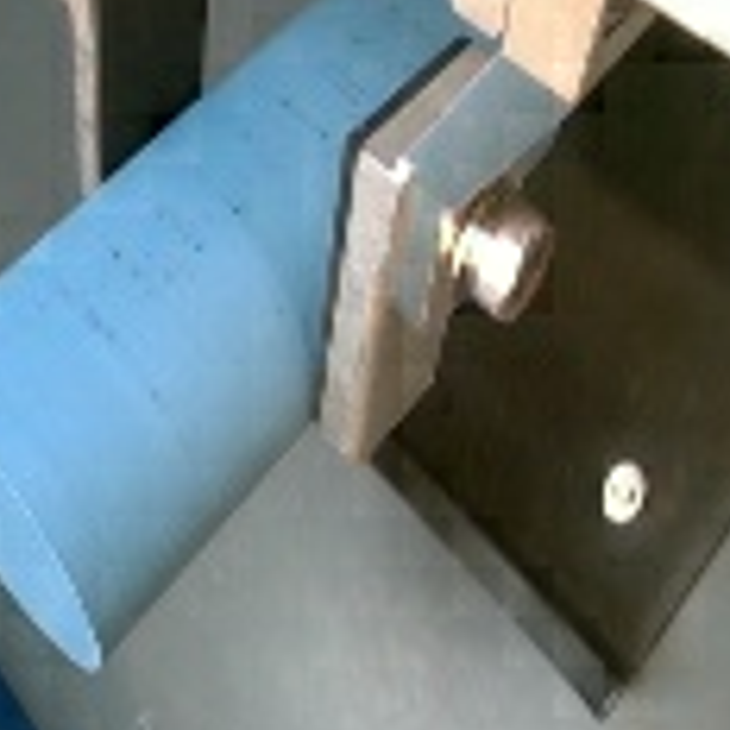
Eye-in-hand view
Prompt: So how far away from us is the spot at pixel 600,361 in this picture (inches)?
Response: 10.7 in

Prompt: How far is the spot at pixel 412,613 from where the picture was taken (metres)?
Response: 0.282 m

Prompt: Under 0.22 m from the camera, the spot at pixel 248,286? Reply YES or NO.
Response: YES

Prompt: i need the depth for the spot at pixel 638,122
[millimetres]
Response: 274 mm

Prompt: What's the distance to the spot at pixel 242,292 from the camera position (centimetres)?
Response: 14.1 cm

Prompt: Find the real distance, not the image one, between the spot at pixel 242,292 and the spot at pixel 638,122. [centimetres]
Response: 16.3 cm

